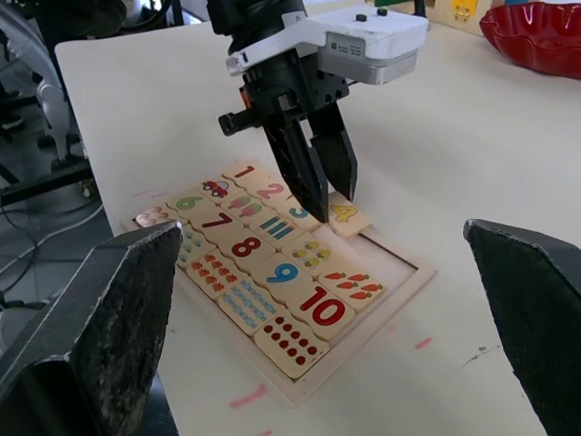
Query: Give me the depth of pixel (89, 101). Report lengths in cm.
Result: 49.9 centimetres from the camera.
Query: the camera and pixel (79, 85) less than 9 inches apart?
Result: nope
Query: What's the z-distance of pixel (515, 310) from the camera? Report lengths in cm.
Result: That's 8.3 centimetres.
